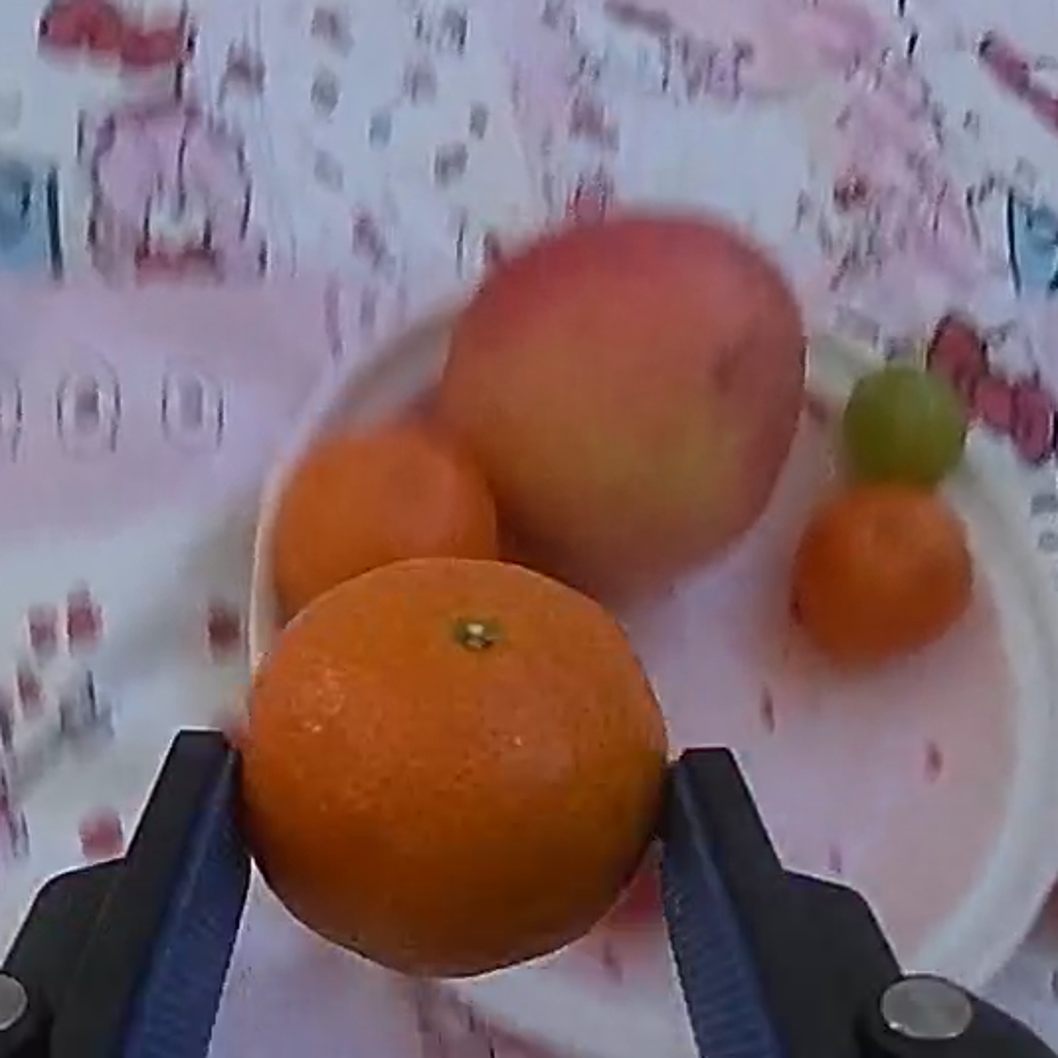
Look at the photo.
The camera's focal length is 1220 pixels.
- How wide is the orange @ (457, 746) from the gripper's point of view?
- ~4.0 centimetres.
- Which is farther from the spot the photo was taken from, the plate or the apple @ (621, 380)?
- The plate.
- Depth to the orange @ (457, 746), please.
- ~10.4 centimetres.
- Please give distance of the apple @ (621, 380) from the plate @ (918, 782).
- ~13.1 centimetres.
- Give your best guess for how wide the apple @ (621, 380) is.
- ~7.1 centimetres.
